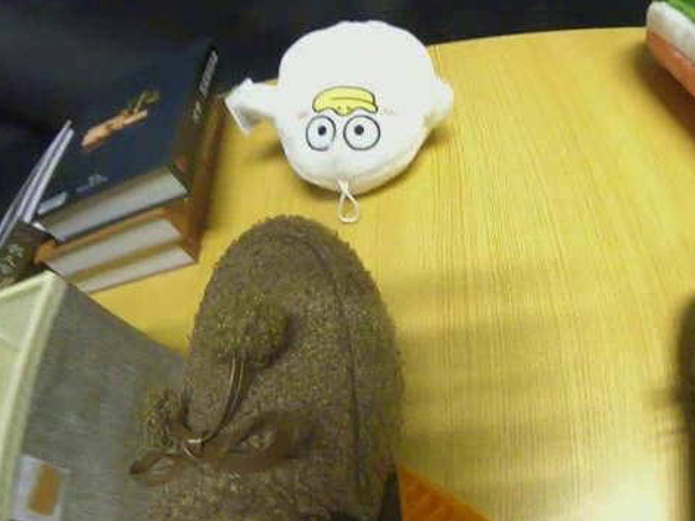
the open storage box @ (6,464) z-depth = 6.5 in
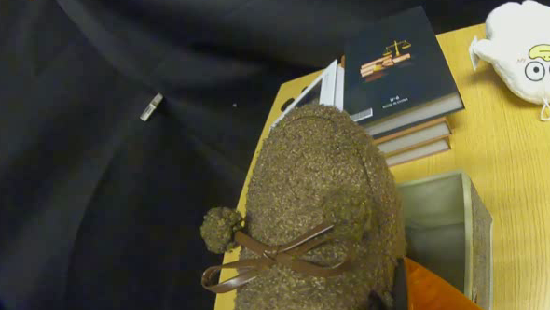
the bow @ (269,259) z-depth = 4.8 in
